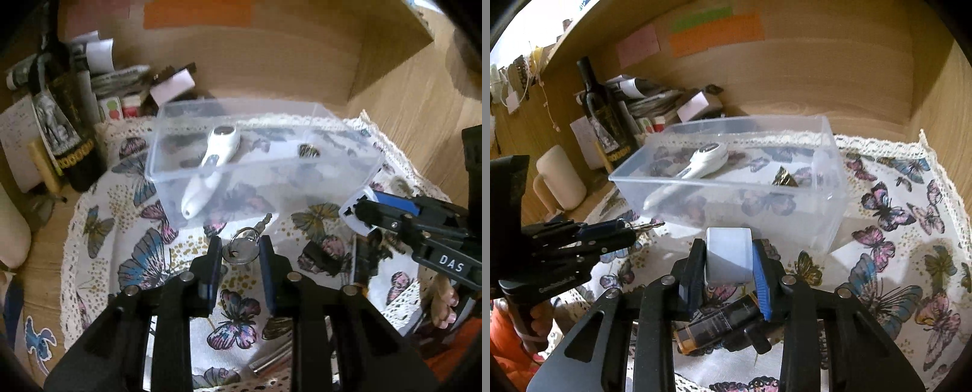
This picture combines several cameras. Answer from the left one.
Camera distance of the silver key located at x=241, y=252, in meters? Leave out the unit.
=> 0.127
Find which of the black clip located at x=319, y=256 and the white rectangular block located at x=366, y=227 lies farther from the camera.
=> black clip
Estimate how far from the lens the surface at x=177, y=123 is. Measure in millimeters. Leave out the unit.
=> 261
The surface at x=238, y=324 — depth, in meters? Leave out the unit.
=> 0.118
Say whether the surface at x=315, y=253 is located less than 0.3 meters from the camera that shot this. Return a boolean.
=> true
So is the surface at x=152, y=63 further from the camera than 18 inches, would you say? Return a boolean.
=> false
